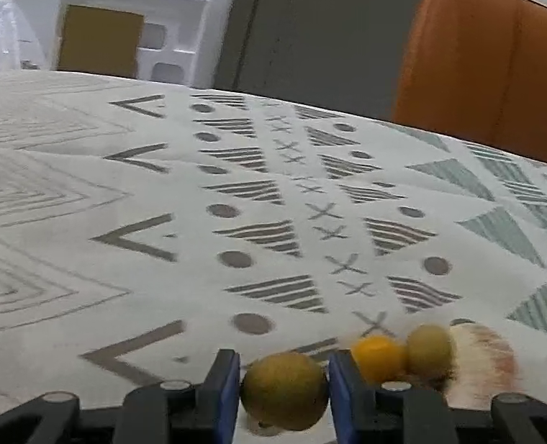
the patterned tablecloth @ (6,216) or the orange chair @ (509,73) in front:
The patterned tablecloth
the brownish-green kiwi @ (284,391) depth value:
12.7 centimeters
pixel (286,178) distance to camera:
36.6 centimeters
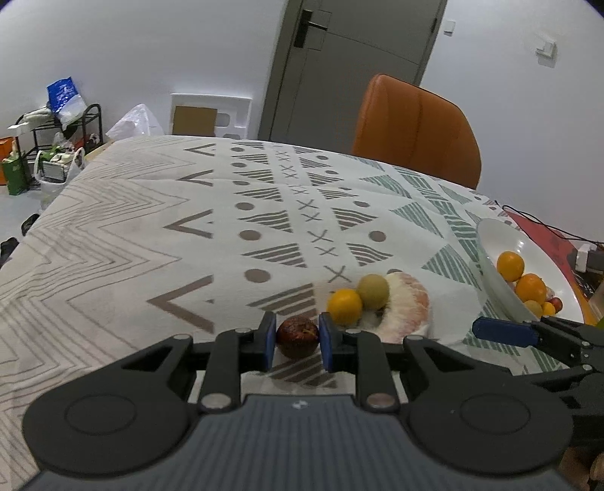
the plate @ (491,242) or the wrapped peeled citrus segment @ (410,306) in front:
The wrapped peeled citrus segment
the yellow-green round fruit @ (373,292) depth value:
19.5 centimeters
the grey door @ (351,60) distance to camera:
128.7 centimeters
